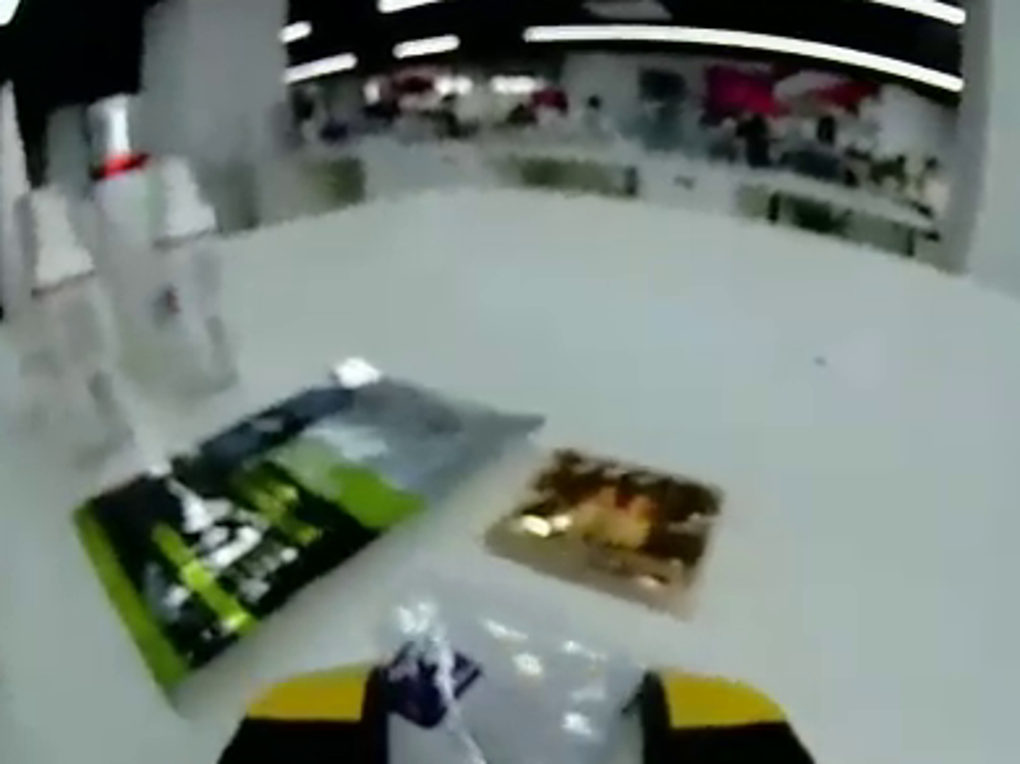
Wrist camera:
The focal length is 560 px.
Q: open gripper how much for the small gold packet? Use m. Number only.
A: 0.062
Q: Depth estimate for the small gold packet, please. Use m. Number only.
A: 0.174
